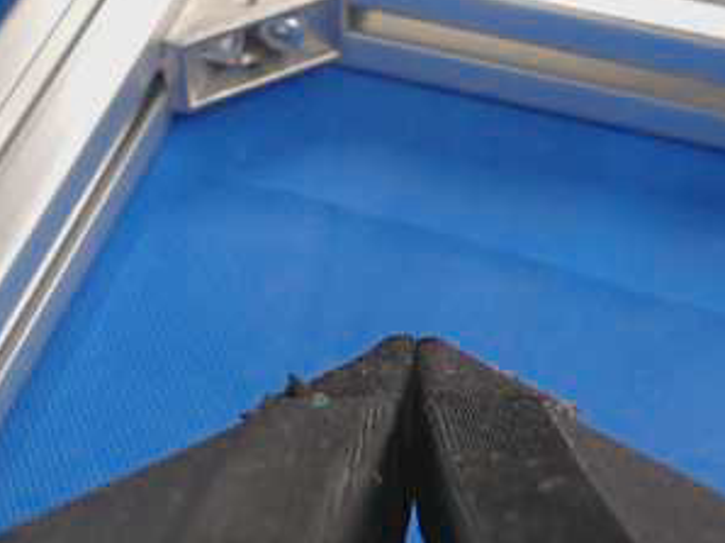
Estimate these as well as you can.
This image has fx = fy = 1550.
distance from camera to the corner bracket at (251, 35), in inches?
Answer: ~12.7 in.
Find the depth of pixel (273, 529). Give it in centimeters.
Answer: ~8.7 cm.
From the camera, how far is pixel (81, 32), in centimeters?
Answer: ~31.7 cm.
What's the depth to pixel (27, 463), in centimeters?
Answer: ~26.7 cm.
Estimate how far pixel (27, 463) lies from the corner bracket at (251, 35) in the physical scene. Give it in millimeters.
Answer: ~105 mm.
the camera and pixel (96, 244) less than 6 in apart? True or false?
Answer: False.
